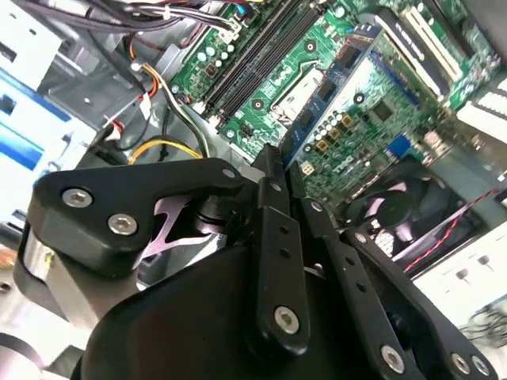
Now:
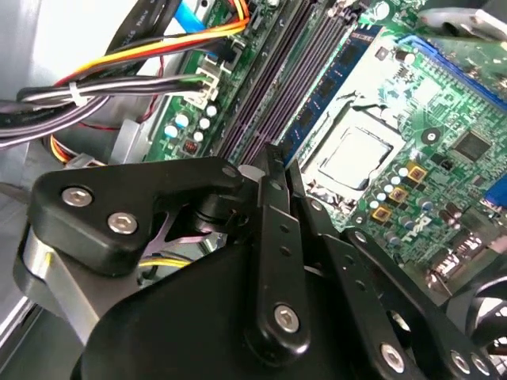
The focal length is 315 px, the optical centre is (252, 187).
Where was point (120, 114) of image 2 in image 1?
[167, 40]
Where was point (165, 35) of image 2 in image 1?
out of view
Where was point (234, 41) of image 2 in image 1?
[253, 8]
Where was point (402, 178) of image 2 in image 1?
[337, 122]
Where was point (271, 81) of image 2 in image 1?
[269, 39]
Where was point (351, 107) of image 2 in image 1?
[314, 67]
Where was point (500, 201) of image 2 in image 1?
[396, 152]
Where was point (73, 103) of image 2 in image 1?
[161, 16]
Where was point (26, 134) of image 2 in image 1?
[131, 27]
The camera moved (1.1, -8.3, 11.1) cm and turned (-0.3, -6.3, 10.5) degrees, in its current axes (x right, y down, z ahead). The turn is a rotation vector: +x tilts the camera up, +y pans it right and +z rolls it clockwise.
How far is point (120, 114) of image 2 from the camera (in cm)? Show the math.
Same point in image 1: (167, 40)
Lens distortion: small
Corrected for the turn = (167, 40) rotated by (0.3, 6.3, -10.5) degrees = (178, 56)
Parallax in x = 178 - 120 = 58 px
Pixels from centre = 178 - 252 = -74 px
Depth = (focal length * move right - pixels from centre * move ahead) / parallax = (315 * 1.1 - (-74) * 11.1) / 58 = (346.5 - (-821.4)) / 58 = 1167.9 / 58 = 20.1 cm
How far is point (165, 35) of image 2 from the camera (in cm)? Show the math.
Same point in image 1: out of view, so can't triangulate
Depth by eye ~ 12.6 cm
